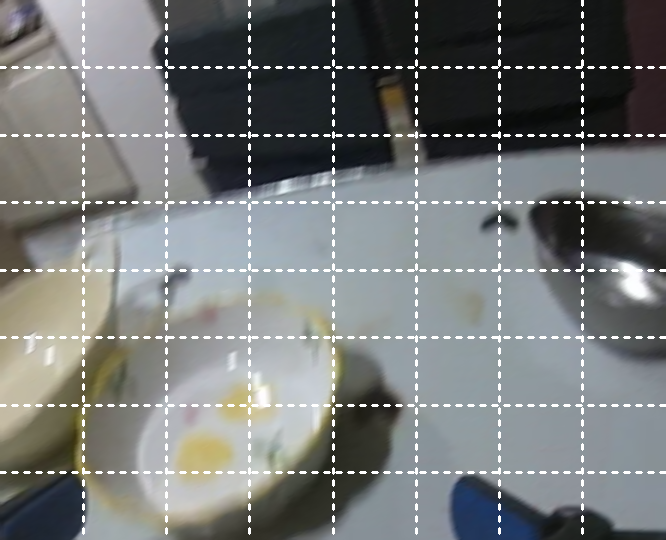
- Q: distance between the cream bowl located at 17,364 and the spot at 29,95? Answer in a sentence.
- Taking depth into account, the cream bowl located at 17,364 and the spot at 29,95 are 2168 mm apart.
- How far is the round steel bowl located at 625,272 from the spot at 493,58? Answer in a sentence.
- A straight line from the round steel bowl located at 625,272 to the spot at 493,58 would be 583 mm long.
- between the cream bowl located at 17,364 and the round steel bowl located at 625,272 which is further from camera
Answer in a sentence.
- Between the cream bowl located at 17,364 and the round steel bowl located at 625,272, the more distant from the lens is the cream bowl.
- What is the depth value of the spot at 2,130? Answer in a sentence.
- The z-distance from the camera to the spot at 2,130 is 2227 mm.
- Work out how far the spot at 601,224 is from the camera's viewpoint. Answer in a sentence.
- As far as I can tell, the spot at 601,224 is 295 mm from the camera.
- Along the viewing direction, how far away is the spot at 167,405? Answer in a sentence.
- The distance from the camera to the spot at 167,405 is 312 mm.
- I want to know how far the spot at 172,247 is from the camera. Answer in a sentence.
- The distance between the camera and the spot at 172,247 comes out to 472 mm.
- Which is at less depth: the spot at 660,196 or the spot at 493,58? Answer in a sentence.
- Between the spot at 660,196 and the spot at 493,58, the lens is nearest to the spot at 660,196.
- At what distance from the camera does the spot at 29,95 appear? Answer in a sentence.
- The spot at 29,95 sits 2096 mm from the camera.
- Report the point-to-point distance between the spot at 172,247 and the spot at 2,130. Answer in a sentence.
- From the spot at 172,247 to the spot at 2,130 it is 2321 mm.
